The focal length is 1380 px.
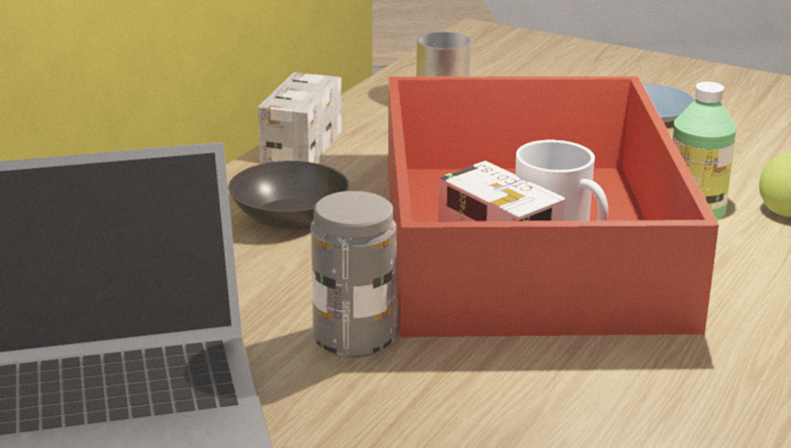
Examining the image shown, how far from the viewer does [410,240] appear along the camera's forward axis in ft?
4.255

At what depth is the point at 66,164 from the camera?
4.211ft

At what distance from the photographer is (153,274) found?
4.273ft

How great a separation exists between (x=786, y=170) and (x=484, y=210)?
37.0 cm

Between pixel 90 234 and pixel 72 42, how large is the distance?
1.521 ft

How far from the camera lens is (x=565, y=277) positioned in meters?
1.321

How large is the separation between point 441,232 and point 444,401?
6.30 inches

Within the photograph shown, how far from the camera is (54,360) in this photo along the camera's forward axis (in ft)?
4.186

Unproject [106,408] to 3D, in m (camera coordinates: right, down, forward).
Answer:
(-0.253, 0.162, 1.209)

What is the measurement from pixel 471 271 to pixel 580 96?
1.388 feet

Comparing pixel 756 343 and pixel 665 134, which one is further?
pixel 665 134

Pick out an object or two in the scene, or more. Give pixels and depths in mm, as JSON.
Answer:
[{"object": "jar", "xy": [353, 273], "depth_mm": 1263}, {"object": "box", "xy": [299, 119], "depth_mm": 1667}]

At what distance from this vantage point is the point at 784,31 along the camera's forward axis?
13.348 feet

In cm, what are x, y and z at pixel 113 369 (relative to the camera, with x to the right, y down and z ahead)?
(-25.9, 13.3, 126.4)

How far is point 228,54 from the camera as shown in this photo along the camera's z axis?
77.93 inches

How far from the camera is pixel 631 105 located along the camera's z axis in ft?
5.389

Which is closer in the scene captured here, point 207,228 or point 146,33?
point 207,228
